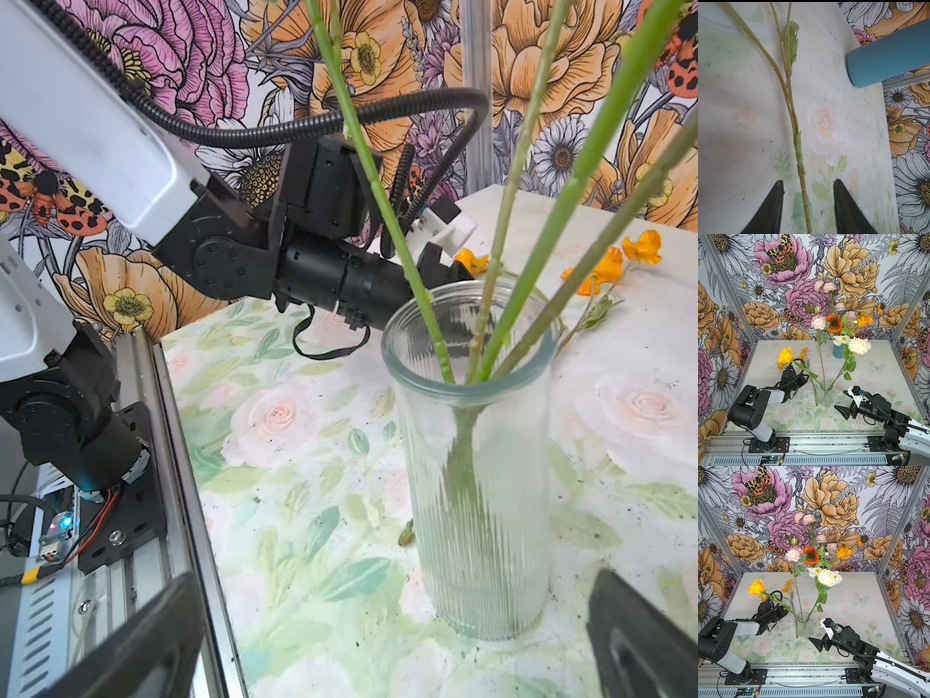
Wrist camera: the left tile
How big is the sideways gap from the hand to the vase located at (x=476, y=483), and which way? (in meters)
0.037m right
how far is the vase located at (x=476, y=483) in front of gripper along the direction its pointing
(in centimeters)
6.8cm
